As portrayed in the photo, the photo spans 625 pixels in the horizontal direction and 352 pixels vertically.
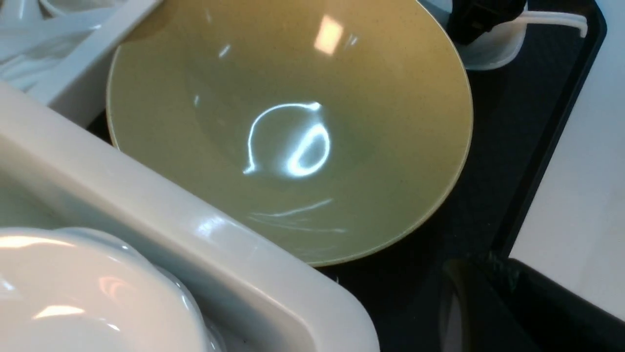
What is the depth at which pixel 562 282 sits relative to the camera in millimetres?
328

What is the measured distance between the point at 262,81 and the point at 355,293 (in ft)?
0.597

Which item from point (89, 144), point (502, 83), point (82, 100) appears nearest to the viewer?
point (89, 144)

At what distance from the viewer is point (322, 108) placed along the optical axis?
360 millimetres

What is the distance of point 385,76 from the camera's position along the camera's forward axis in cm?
33.4

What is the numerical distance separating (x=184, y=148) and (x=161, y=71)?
0.055 m

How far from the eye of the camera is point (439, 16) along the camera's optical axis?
1.300 feet

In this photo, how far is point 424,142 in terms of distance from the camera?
0.295 metres

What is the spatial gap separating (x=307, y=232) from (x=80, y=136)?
0.144 m

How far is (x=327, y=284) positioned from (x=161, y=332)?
0.224ft

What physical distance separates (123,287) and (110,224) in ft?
0.106

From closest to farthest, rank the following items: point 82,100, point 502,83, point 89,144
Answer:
point 89,144 < point 82,100 < point 502,83

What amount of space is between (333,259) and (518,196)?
18.9cm

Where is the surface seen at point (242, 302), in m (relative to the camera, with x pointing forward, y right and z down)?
(0.189, -0.031, 0.052)

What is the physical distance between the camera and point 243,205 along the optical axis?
0.302 metres

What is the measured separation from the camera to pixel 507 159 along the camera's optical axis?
1.185ft

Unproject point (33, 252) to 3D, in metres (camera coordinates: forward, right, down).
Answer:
(0.173, -0.110, 0.028)

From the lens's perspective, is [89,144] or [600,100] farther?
[600,100]

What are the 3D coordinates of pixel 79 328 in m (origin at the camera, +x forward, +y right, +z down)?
(0.181, -0.096, 0.060)

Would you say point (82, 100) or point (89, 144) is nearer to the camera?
point (89, 144)

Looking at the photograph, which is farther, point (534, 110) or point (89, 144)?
point (534, 110)

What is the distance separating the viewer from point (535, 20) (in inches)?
15.47

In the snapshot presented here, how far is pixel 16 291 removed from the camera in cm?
17.6
